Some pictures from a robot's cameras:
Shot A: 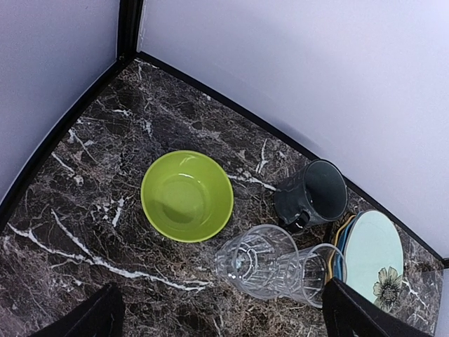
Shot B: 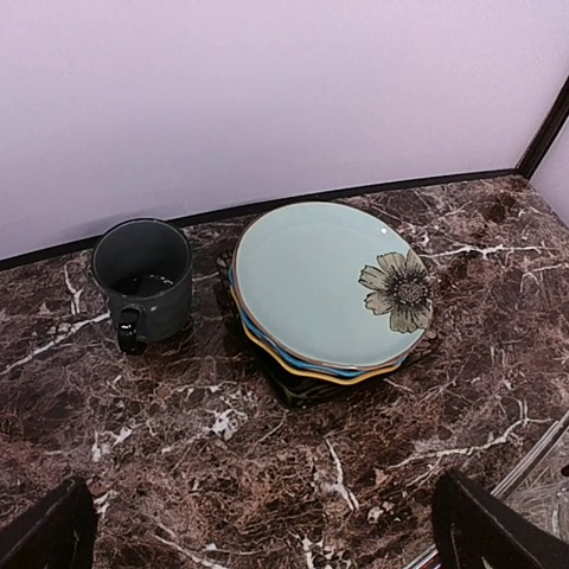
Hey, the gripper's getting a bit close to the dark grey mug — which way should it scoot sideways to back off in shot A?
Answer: left
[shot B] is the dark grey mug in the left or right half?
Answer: left
